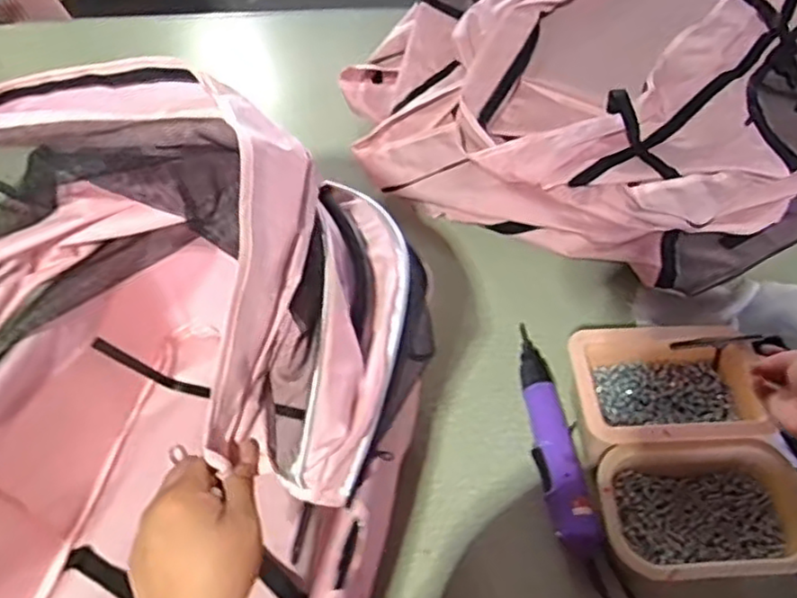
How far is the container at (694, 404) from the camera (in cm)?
76.3
